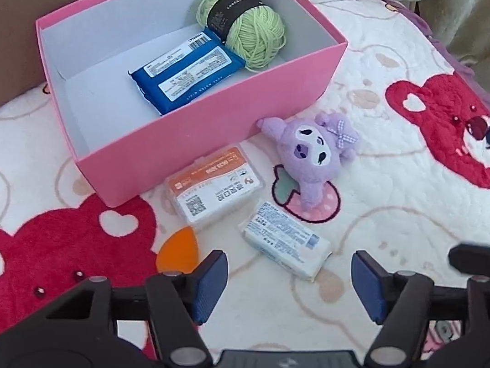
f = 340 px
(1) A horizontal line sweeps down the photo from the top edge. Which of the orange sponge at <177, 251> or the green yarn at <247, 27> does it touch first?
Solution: the green yarn
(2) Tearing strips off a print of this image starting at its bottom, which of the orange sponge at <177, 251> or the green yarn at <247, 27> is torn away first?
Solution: the orange sponge
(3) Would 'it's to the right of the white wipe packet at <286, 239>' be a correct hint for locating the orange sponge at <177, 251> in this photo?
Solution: no
